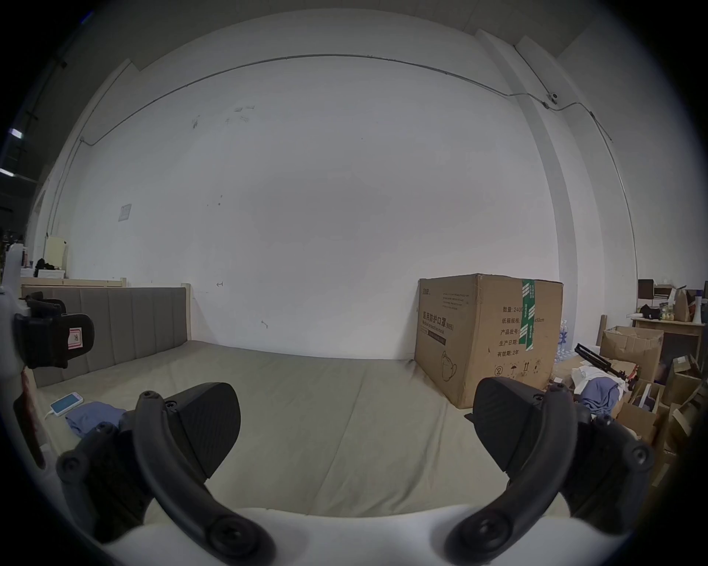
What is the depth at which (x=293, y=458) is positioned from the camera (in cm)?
37.2

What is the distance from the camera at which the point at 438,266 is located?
4.119 feet

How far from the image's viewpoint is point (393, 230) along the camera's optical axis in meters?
1.243

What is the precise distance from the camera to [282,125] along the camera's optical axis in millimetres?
1217

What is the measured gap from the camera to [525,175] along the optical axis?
1.334m

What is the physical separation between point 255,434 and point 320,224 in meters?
1.100

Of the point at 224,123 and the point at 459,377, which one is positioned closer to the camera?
the point at 459,377

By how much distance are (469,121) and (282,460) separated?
2.393 metres

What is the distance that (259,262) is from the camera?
1197 mm

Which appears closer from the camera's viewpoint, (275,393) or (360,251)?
(275,393)

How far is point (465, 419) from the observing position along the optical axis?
540 mm

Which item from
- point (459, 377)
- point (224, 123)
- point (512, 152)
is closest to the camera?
point (459, 377)

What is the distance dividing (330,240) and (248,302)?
634 mm

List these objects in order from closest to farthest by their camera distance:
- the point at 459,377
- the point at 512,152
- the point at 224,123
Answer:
the point at 459,377
the point at 224,123
the point at 512,152

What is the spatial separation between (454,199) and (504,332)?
1010 millimetres

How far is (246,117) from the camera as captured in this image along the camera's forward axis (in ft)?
3.946

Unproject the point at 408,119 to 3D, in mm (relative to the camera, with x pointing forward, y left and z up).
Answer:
(1267, -423, 1268)

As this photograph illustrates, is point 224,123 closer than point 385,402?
No

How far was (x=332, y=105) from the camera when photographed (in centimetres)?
124.0

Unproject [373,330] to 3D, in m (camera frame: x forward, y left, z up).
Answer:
(1.227, -0.117, -0.283)

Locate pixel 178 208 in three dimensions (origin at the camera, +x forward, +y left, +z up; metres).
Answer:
(1.163, 1.330, 0.570)

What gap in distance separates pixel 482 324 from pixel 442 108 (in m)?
1.819

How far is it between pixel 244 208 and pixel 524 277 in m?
2.123
